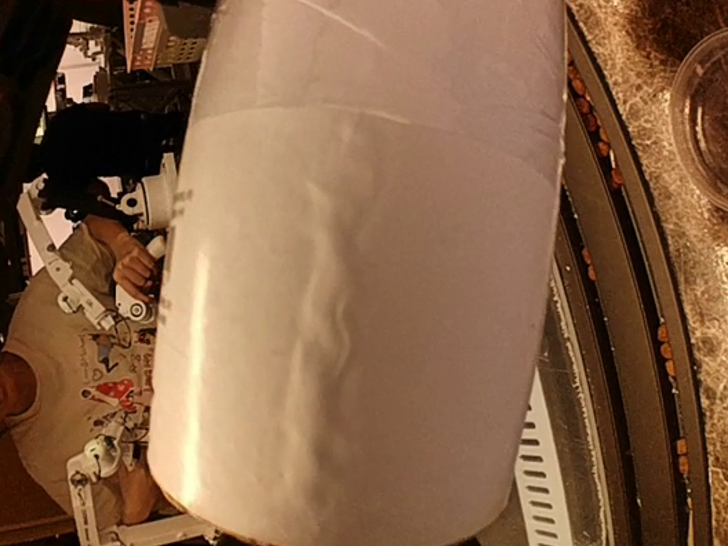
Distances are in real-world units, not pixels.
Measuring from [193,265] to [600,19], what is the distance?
199 mm

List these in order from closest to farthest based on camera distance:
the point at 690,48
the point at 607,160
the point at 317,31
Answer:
the point at 317,31 → the point at 690,48 → the point at 607,160

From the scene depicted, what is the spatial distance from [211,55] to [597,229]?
0.187 meters

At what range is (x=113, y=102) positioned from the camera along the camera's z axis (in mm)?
2760

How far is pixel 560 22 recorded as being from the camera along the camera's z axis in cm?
6.5

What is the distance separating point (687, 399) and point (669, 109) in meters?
0.122

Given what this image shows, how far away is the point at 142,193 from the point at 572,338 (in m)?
0.835

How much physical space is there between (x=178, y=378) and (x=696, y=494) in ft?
0.740

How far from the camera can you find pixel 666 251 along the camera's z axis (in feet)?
0.556

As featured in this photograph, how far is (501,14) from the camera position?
5.6 cm

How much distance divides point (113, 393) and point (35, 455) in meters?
0.223

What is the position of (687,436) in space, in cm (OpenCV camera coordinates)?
(14.5, 7.4, 16.9)

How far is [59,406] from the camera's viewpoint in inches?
31.67

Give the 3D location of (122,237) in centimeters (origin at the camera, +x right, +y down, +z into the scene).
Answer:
(-48.1, -6.7, 85.6)

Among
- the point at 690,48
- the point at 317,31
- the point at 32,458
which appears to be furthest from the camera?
the point at 32,458

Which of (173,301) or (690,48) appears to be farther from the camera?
(690,48)

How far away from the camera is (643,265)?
0.183 meters

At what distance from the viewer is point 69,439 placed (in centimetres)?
79.3

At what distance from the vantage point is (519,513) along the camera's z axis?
0.267 metres

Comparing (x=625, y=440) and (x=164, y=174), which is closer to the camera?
(x=625, y=440)

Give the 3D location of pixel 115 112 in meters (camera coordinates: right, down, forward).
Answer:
(-1.477, -0.948, 2.429)

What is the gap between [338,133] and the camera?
0.173 feet

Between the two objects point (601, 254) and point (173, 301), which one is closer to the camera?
point (173, 301)
